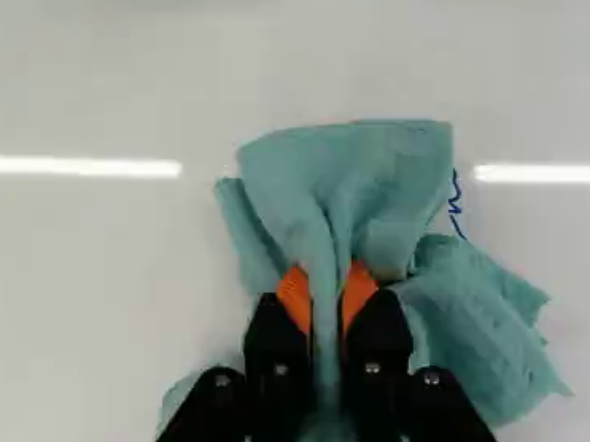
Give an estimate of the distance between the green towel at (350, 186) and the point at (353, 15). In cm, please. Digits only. 16.1
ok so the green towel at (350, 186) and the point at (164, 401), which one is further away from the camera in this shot point at (164, 401)
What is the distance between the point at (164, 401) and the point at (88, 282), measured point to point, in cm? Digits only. 8.3
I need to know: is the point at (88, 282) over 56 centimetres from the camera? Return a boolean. false
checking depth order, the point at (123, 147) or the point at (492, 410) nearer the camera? point at (492, 410)
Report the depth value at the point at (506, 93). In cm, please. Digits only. 22.7
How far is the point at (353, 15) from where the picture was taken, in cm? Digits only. 25.6
